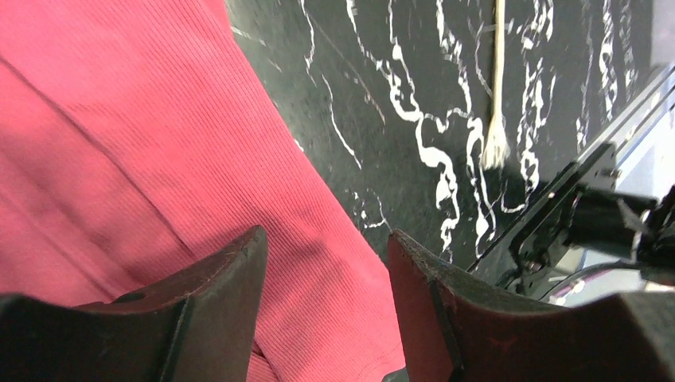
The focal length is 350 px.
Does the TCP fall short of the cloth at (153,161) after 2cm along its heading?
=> no
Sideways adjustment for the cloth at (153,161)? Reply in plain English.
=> Centering the tool tip on the cloth at (153,161) calls for a sideways translation of 2.5in to the left.
